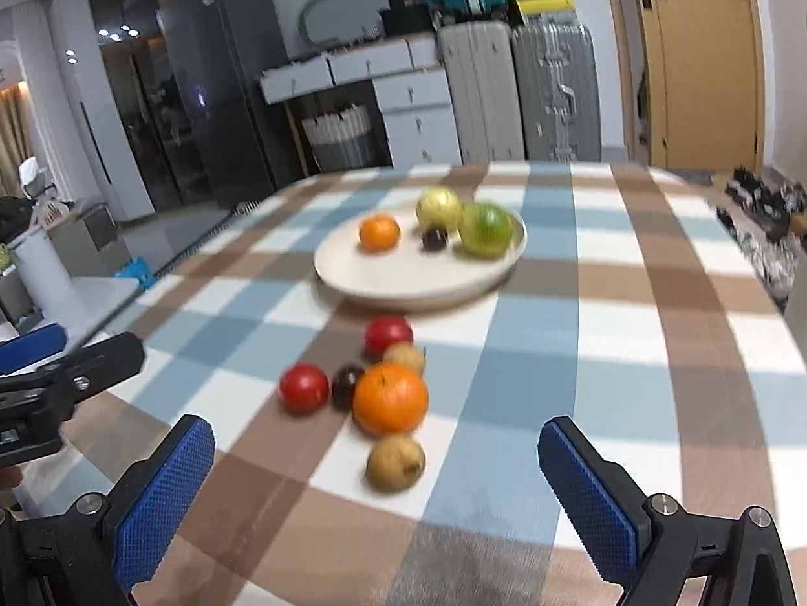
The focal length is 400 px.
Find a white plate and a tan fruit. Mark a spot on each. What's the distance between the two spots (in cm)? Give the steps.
White plate: at (406, 278), depth ≈ 35.6 cm
Tan fruit: at (395, 465), depth ≈ 18.0 cm
Difference across the image ≈ 10.4 cm
Depth difference = 35.6 - 18.0 = 17.6 cm
Straight-line distance = √(difference across the image² + depth difference²) = √(10.4² + 17.6²) = 20.4 cm
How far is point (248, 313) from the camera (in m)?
0.370
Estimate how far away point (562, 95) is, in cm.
135.4
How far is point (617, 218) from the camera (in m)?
0.380
